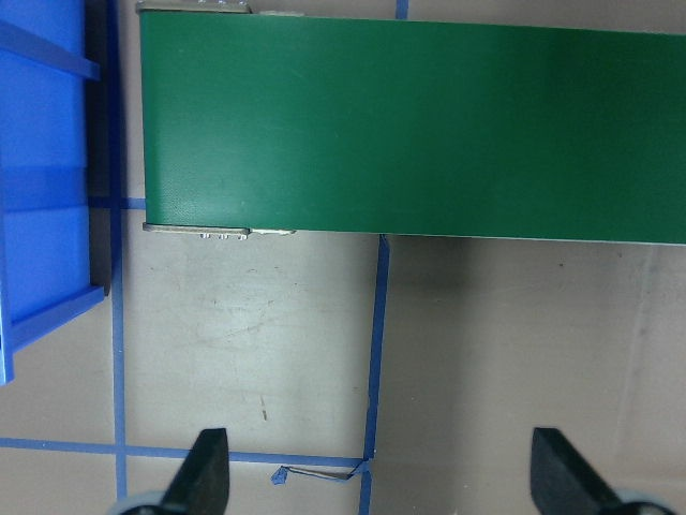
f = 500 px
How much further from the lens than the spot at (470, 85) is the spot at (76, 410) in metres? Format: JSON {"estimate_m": 0.117}
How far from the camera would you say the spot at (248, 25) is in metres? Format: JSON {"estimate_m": 0.346}
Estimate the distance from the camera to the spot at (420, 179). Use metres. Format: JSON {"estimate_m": 0.366}
